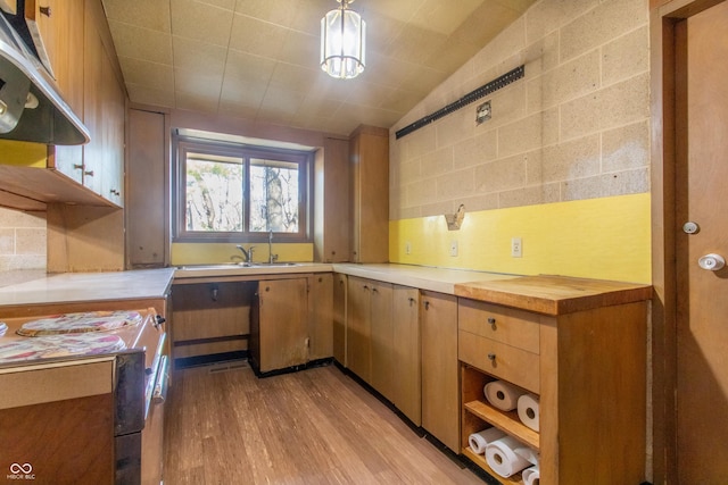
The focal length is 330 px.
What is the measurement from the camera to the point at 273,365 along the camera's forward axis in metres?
2.75

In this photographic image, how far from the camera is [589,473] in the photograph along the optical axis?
1.27m

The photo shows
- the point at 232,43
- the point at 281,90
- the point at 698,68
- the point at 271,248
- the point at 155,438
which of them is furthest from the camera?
the point at 271,248

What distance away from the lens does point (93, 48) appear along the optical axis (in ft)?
5.31

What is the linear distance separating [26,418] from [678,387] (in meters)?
2.13

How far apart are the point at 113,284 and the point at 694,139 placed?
2747 mm

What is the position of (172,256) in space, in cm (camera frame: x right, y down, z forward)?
(-173, 12, 300)

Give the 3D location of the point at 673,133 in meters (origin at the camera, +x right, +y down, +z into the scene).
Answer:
(1.33, -0.47, 1.42)

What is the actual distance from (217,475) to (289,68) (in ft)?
8.08

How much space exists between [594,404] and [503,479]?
20.0 inches

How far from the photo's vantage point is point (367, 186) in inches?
128

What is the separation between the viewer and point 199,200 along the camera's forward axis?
321 cm

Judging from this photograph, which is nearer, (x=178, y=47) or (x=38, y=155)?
(x=38, y=155)

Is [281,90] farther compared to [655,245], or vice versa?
[281,90]

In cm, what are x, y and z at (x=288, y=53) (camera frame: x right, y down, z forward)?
(-50, -124, 219)

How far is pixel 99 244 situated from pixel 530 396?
2.80 meters

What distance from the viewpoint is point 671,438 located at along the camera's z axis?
1.41m

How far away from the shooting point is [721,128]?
1.31 metres

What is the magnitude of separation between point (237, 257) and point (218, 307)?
1.63ft

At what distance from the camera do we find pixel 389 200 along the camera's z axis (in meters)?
3.32

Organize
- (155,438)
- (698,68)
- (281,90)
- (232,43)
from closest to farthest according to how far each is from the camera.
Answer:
(155,438) → (698,68) → (232,43) → (281,90)

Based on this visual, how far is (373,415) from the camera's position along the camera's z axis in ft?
7.00

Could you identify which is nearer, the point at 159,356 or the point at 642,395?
the point at 159,356
